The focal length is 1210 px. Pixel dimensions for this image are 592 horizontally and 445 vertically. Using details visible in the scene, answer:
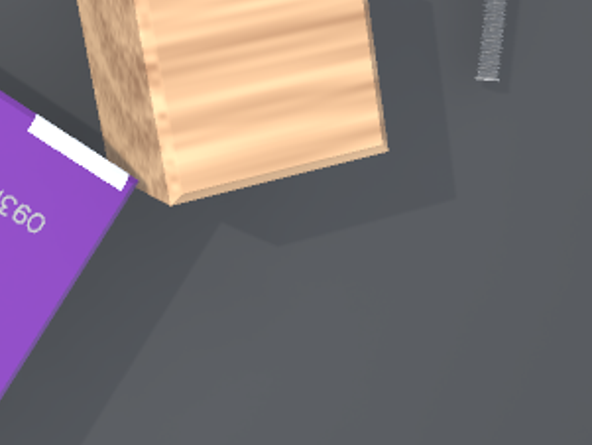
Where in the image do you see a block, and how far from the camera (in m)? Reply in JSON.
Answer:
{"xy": [233, 58], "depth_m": 0.148}

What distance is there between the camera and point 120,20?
0.151 meters

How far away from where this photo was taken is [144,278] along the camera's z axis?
182 millimetres

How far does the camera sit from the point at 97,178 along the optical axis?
0.152m

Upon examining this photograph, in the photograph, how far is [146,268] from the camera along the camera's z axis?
18.2 cm

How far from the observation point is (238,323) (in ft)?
0.622

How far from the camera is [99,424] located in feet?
0.600

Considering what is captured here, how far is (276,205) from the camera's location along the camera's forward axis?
0.619 feet
